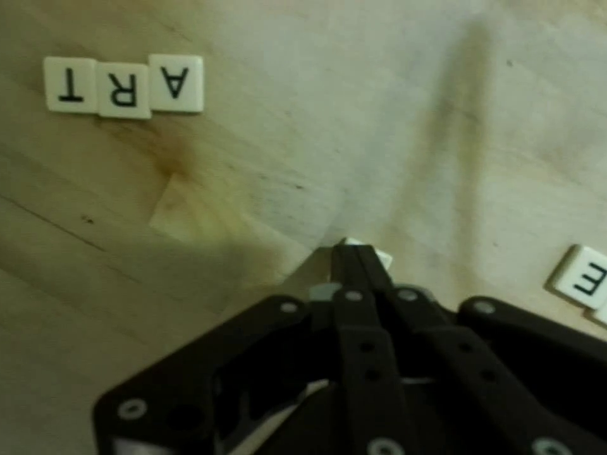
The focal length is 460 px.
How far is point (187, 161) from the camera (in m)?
0.17
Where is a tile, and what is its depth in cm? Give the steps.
Position in the image: (175, 70)
Edge pixels: (176, 55), (176, 111)
Size in pixels = 111 - 55 = 56 px
Actual size ≈ 1.9 cm
Distance = focal length × actual size / size in pixels = 460 × 1.9 / 56 = 15.6 cm
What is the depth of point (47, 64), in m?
0.16
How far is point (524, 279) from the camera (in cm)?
17.5
